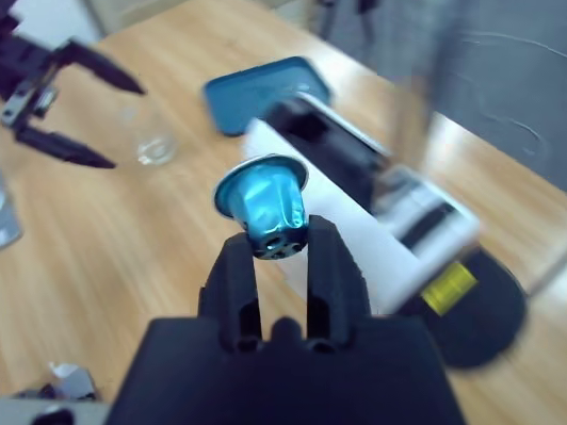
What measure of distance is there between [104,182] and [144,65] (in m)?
0.345

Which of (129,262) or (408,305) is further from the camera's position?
(129,262)

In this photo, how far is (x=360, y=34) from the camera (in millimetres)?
2163

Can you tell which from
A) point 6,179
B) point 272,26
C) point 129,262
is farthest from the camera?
point 272,26

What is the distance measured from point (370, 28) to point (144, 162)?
2.018 metres

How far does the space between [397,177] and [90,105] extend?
68.2 centimetres

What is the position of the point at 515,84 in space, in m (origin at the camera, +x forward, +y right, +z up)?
(1.816, 1.289, 0.709)

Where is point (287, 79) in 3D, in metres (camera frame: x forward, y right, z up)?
(0.691, 0.008, 0.276)

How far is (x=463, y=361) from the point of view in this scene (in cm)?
21.3

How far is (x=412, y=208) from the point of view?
0.731 feet

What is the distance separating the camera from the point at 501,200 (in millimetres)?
491

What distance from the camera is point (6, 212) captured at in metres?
0.520

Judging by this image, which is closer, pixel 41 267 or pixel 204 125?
pixel 41 267

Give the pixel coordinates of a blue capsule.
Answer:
(266, 206)

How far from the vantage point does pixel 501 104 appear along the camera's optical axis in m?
1.730

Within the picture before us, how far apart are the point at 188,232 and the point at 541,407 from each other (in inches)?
19.78

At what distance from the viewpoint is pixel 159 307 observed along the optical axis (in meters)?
0.420

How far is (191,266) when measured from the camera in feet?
1.485
